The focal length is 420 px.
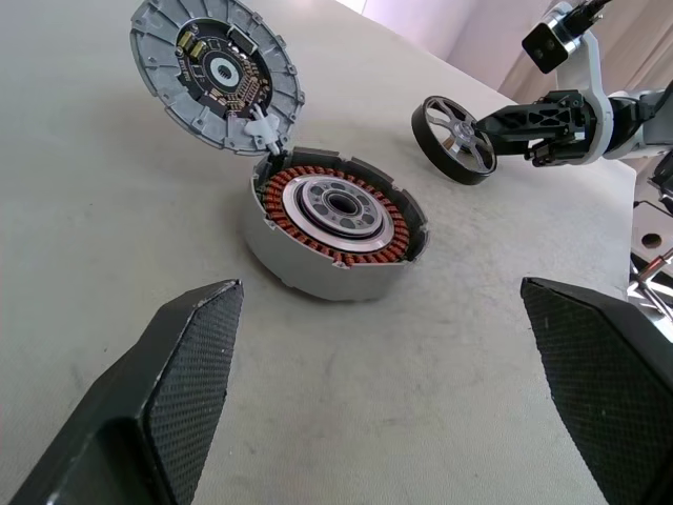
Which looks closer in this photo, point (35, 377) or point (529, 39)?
point (35, 377)

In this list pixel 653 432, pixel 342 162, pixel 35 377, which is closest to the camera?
pixel 653 432

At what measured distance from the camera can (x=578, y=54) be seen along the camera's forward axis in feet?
1.084

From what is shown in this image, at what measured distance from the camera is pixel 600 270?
0.303 meters

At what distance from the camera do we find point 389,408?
160mm

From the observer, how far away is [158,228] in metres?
0.177

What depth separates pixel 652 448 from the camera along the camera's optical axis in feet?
0.202

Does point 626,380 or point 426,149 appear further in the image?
point 426,149

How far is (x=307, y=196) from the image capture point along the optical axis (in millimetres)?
200

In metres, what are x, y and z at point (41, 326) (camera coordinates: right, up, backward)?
(-0.095, -0.023, -0.132)

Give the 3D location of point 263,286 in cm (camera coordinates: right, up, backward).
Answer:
(-3.2, -1.4, -18.1)

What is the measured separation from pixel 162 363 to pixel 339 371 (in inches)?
4.26

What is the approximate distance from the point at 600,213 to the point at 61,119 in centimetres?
42.8

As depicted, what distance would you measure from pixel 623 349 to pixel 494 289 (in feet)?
0.593

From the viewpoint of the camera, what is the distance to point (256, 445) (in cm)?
13.2

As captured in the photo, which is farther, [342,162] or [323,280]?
[342,162]

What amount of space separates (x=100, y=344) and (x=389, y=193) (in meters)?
0.160

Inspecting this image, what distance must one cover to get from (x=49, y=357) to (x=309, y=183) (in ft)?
0.426

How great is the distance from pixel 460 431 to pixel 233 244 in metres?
0.124

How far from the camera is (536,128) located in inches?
13.35

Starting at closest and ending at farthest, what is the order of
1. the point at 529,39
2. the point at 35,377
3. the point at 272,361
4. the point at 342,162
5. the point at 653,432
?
1. the point at 653,432
2. the point at 35,377
3. the point at 272,361
4. the point at 342,162
5. the point at 529,39

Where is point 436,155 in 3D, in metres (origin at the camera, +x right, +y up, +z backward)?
(0.078, 0.078, -0.326)

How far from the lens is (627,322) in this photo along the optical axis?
0.070m
